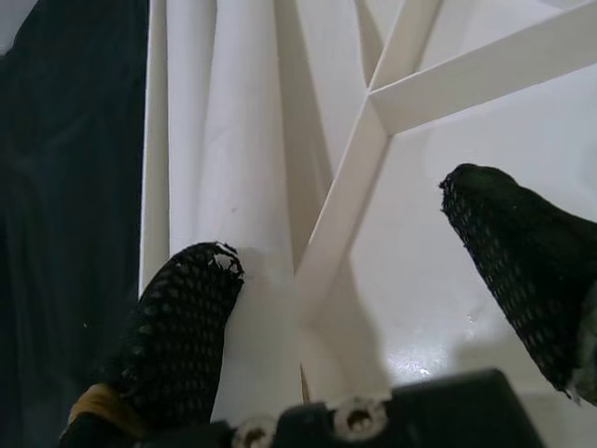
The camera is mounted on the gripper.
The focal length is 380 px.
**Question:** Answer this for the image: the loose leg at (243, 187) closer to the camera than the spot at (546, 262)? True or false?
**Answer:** false

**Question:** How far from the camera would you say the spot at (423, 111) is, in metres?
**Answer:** 0.155m

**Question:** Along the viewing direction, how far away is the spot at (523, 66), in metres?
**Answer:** 0.132m

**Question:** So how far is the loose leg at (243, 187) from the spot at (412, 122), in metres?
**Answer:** 0.079m

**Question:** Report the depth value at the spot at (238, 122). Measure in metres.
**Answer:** 0.148m

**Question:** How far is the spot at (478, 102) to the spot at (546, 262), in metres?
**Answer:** 0.102m

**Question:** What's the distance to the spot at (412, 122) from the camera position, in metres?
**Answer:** 0.161m

